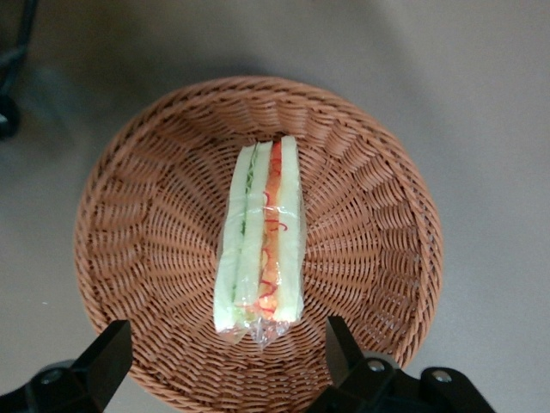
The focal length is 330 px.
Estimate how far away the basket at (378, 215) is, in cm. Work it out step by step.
Real size ≈ 28.9 cm
Edges: (74, 244), (442, 244)
Size in the image = 442 − 74 = 368 px
Depth = focal length × real size ÷ size in the image = 330 × 28.9 ÷ 368 = 25.9 cm
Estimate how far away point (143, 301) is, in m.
0.309
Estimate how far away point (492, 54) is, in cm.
27.1
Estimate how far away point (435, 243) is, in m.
0.249
